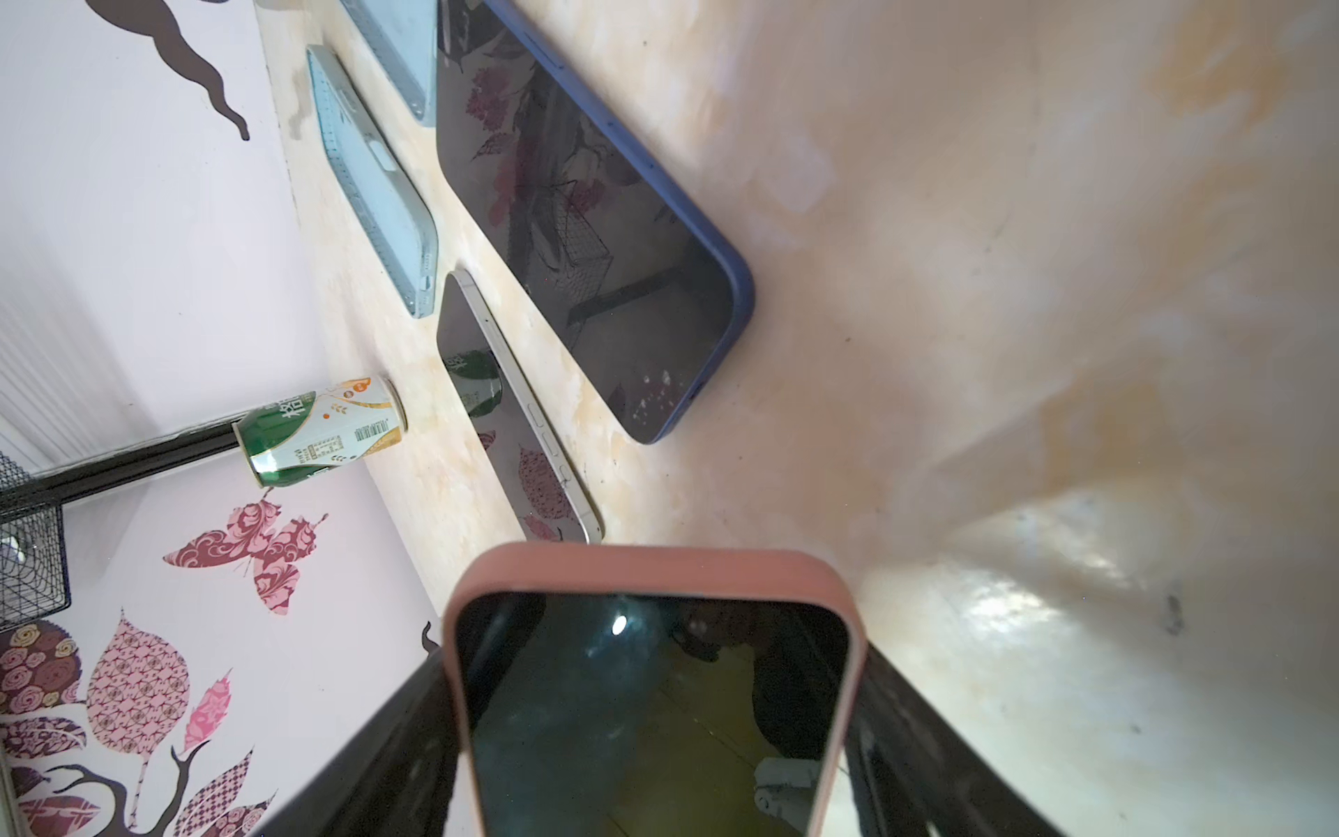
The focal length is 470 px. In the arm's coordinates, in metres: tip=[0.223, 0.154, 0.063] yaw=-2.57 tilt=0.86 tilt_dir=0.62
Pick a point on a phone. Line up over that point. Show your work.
Phone: at (634, 280)
Spot straight below the gripper: (803, 543)
Offset right in the image: about -0.057 m
Offset up in the image: about 0.056 m
Image right, in the arm's axes = (cos(yaw), sin(yaw)) = (cos(-2.57), sin(-2.57)) = (-0.841, -0.541)
Image up, in the arm's axes = (-sin(yaw), cos(yaw)) = (0.541, -0.841)
Move = offset right * image right + offset up * image up = -0.057 * (-0.841, -0.541) + 0.056 * (0.541, -0.841) = (0.078, -0.016) m
New position = tip + move = (0.223, 0.154) + (0.078, -0.016) = (0.301, 0.138) m
Length of the move = sqrt(0.078^2 + (-0.016)^2) = 0.080 m
Lined up before the move (within 0.02 m)? 0.080 >= 0.02, so no
